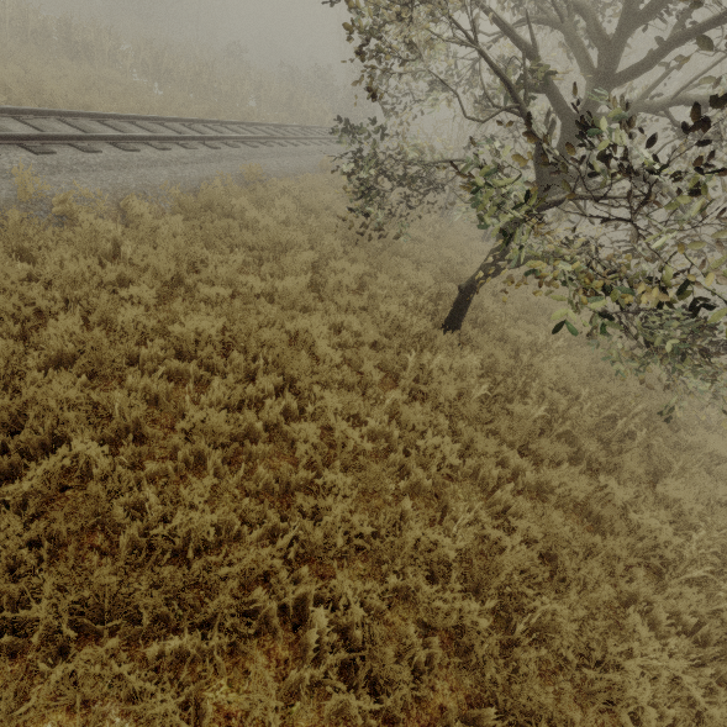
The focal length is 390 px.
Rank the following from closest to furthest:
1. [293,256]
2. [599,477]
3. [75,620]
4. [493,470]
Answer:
[75,620], [493,470], [599,477], [293,256]

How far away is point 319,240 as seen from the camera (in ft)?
32.1

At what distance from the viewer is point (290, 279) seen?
7.35 meters

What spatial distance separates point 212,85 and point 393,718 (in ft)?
80.3

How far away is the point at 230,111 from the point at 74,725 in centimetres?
2234

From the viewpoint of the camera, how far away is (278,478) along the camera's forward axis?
15.0ft

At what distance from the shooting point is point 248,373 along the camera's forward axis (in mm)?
5652

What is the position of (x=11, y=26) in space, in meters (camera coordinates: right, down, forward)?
(-14.92, -14.34, 16.66)

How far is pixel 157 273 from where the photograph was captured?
660 cm

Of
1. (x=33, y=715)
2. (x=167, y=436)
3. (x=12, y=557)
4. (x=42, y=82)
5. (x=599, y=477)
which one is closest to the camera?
(x=33, y=715)

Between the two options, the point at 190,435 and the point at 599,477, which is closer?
the point at 190,435

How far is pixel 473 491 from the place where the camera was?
210 inches

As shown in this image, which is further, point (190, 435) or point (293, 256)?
point (293, 256)

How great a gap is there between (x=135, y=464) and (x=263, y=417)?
1387 millimetres

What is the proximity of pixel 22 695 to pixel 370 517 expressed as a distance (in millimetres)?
2843

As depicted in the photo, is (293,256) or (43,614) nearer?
(43,614)

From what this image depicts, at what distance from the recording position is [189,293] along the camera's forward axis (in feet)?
22.3

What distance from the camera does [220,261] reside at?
748 centimetres

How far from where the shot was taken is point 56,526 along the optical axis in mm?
3204

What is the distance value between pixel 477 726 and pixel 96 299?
6293mm

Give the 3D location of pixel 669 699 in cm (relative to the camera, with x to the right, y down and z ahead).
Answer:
(290, 317, 377)

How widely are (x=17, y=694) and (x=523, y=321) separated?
1036cm
